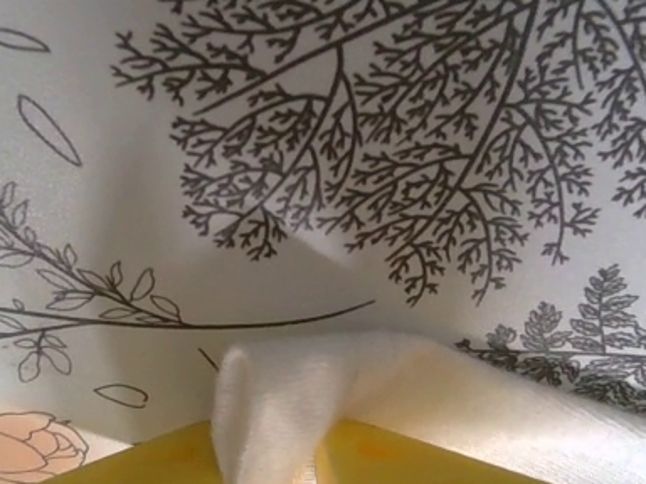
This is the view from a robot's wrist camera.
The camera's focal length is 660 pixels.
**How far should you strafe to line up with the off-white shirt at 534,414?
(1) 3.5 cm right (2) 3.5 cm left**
1

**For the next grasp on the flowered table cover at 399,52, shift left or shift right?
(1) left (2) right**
2

